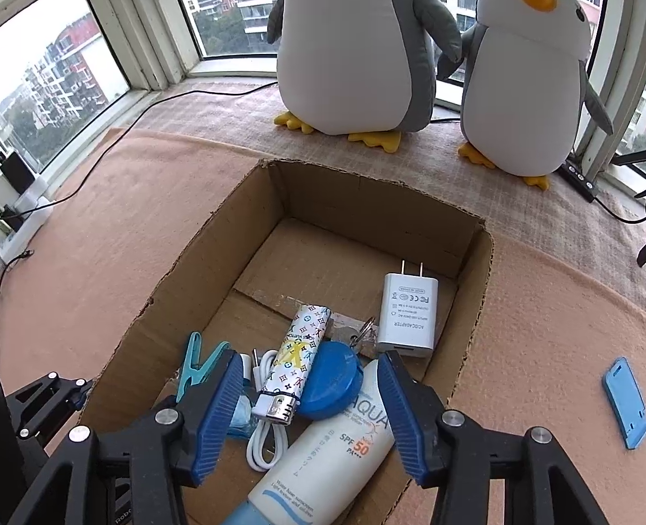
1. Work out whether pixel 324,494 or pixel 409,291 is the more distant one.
pixel 409,291
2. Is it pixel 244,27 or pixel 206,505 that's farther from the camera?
pixel 244,27
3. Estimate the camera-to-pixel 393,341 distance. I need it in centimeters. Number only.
17.3
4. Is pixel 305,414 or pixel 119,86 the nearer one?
pixel 305,414
